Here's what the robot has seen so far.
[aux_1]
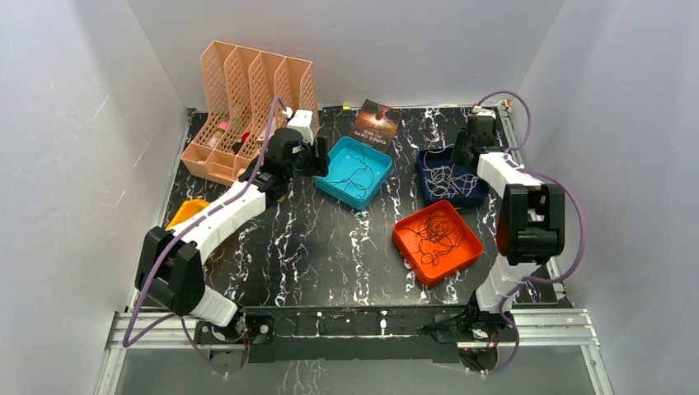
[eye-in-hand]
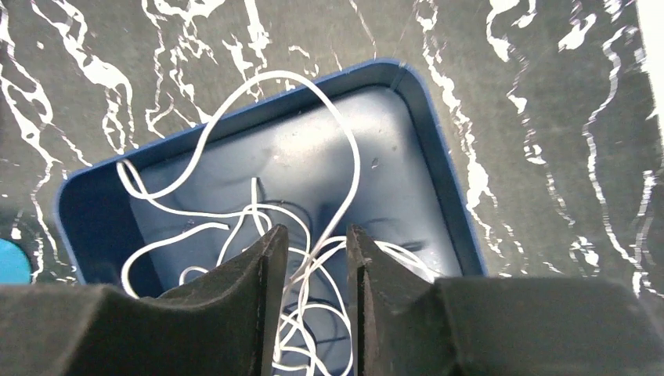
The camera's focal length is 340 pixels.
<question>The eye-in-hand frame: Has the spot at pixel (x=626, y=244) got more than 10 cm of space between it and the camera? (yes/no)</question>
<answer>yes</answer>
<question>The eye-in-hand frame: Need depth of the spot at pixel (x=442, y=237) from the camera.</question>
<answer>Roughly 20.6 cm.</answer>
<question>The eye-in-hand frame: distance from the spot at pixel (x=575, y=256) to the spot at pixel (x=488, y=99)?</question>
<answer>They're about 11.0 cm apart.</answer>
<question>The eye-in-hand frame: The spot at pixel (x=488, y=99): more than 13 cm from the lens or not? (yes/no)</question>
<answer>yes</answer>
